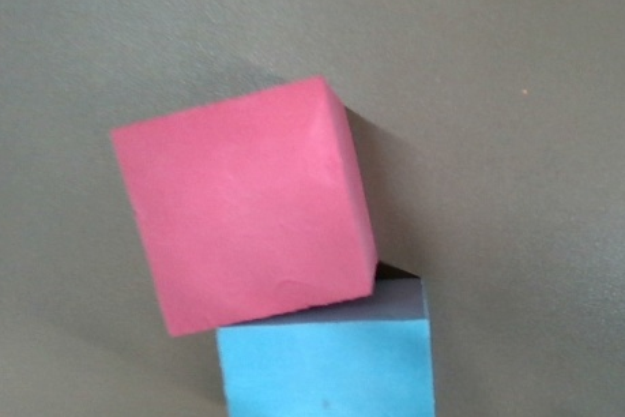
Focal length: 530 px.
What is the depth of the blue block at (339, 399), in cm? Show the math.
Physical size ≈ 5.9 cm
Edge pixels: (228, 407), (431, 393)
Size in the image = √((431 − 228)² + (407 − 393)²) = 203 px
Distance = focal length × physical size / size in the image = 530 × 5.9 / 203 = 15.4 cm
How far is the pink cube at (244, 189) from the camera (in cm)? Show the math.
Physical size ≈ 5.9 cm
Edge pixels: (222, 101), (276, 314)
Size in the image = √((276 − 222)² + (314 − 101)²) = 220 px
Distance = focal length × physical size / size in the image = 530 × 5.9 / 220 = 14.2 cm
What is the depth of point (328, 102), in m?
0.14
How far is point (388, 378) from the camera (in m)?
0.15
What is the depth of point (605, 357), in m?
0.21
